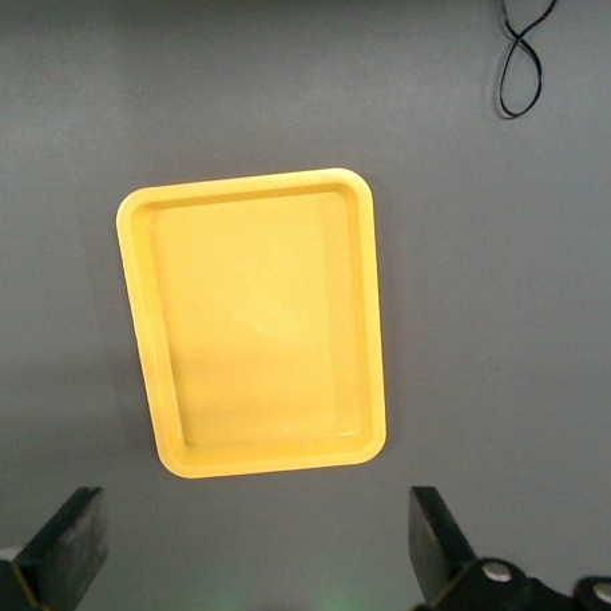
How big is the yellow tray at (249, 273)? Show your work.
Real size ≈ 33.3 cm
Edges: (241, 178), (269, 471)
Size in the image = √((269 − 241)² + (471 − 178)²) = 294 px
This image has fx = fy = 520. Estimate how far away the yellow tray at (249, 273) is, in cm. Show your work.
Depth = focal length × real size / size in the image = 520 × 33.3 / 294 = 58.9 cm
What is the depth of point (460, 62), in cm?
51.9
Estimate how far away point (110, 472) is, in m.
0.640
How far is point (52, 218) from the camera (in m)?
0.563
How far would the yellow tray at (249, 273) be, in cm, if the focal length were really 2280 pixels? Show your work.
Depth = focal length × real size / size in the image = 2280 × 33.3 / 294 = 258.2 cm
